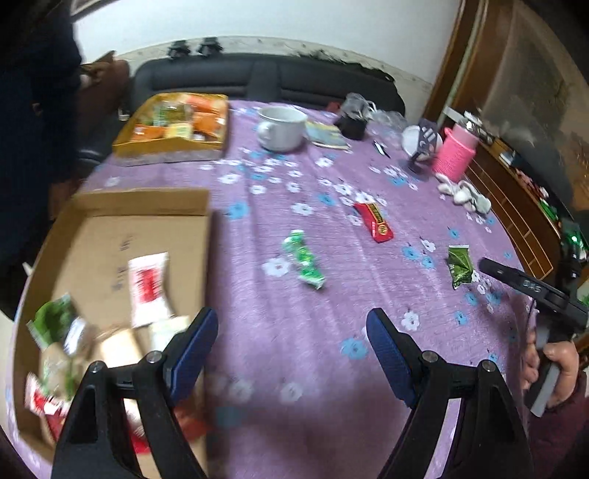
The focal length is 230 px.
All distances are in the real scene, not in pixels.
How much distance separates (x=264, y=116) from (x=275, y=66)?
111.1cm

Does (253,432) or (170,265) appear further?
(170,265)

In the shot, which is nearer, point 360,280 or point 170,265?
point 170,265

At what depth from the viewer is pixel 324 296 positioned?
8.41 inches

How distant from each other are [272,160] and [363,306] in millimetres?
261

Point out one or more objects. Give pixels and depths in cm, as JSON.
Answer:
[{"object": "purple flowered tablecloth", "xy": [295, 369], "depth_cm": 16.7}, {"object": "black sofa", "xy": [258, 79], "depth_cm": 104.1}, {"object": "white mug", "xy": [282, 127], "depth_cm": 32.3}, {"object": "red bar", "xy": [376, 222], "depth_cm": 27.6}, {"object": "dark green packet", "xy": [459, 266], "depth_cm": 25.0}, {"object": "open cardboard box", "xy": [147, 206], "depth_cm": 22.3}]

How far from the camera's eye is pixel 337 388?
0.160m

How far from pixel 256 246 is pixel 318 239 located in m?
0.071

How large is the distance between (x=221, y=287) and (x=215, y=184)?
0.152m

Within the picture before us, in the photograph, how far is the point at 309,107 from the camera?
1.157 m

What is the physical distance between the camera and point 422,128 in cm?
36.6

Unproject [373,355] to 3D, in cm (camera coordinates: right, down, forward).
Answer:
(7.5, 9.8, 18.2)

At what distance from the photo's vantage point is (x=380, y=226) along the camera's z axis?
0.908ft

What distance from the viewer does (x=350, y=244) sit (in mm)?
260

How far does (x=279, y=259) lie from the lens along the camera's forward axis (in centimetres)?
23.0

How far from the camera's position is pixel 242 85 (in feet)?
3.480

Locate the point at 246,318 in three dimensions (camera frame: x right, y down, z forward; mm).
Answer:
(-39, 60, 186)

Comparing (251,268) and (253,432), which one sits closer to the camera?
(253,432)
